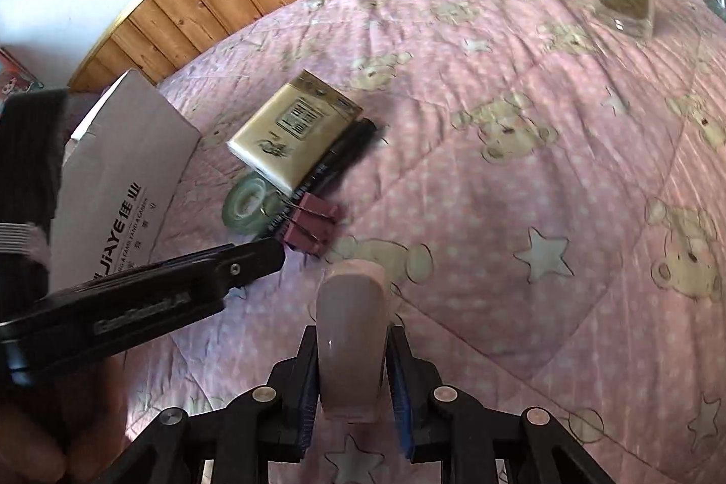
- the maroon binder clip grasp width: 2.9 cm.
